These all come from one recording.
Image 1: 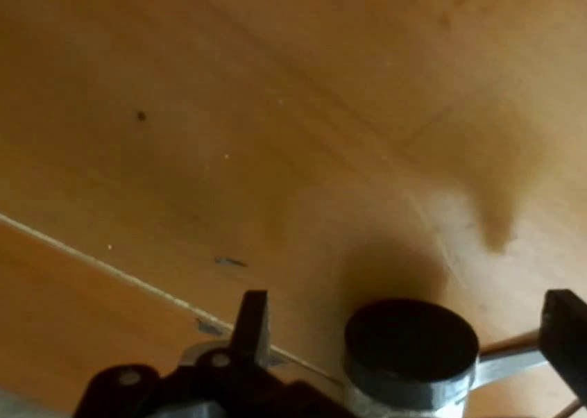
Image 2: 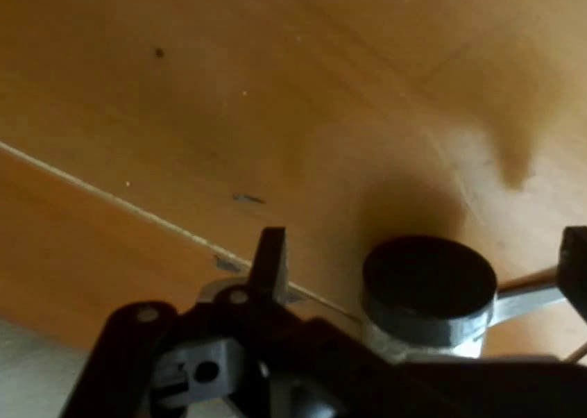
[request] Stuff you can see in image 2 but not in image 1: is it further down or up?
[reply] Down.
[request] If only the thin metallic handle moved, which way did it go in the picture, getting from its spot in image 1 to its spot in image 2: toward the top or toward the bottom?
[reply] Toward the top.
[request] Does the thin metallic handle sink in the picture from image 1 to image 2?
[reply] No.
